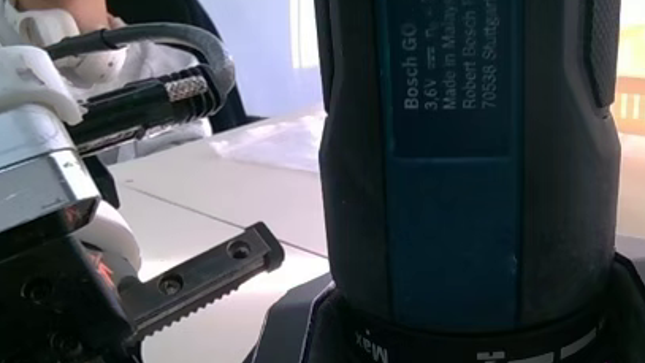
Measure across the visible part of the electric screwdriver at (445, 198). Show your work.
Actual size ≈ 3.4 cm
Opposite edges: (324, 198), (615, 198)
Size in pixels = 615 − 324 = 291 px
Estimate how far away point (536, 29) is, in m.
0.061
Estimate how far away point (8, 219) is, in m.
0.101
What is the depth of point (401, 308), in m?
0.073
